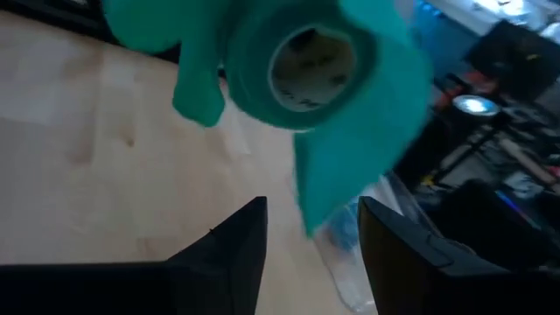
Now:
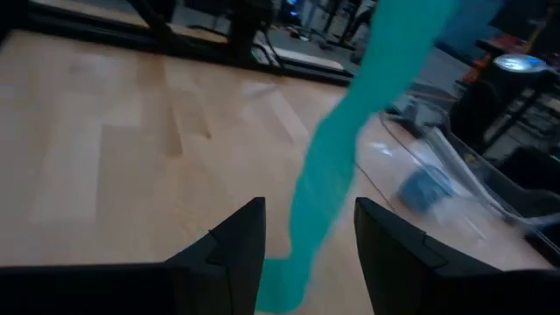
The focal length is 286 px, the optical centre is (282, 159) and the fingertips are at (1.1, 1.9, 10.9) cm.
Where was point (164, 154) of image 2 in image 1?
[67, 160]
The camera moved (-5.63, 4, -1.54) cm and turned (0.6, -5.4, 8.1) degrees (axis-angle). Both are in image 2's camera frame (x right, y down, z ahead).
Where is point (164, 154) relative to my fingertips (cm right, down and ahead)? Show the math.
In image 1: (67, 160)
Lens distortion: small
With the camera's turn undone = (67, 160) rotated by (-0.6, 5.4, -8.1) degrees = (109, 189)
Parallax in x = 109 − 164 = -55 px
Pixels from centre = 109 − 282 = -173 px
Depth = (focal length × move right − pixels from centre × move ahead) ÷ parallax = (286 × (-5.63) − (-173) × (-1.54)) ÷ (-55) = (-1610.18 − 266.42) ÷ (-55) = -1876.6 ÷ (-55) = 34.1 cm
Right of the camera = (x − centre x) × depth ÷ focal length = (164 − 282) × 34.1 ÷ 286 = -14.1 cm
Down from the camera = (y − centre y) × depth ÷ focal length = (154 − 159) × 34.1 ÷ 286 = -0.6 cm
From the fingertips = (right, down, depth) − fingertips = (-14.1, -0.6, 34.1) − (1.1, 1.9, 10.9) = (-15.2, -2.5, 23.2) cm
Between the fingers? no
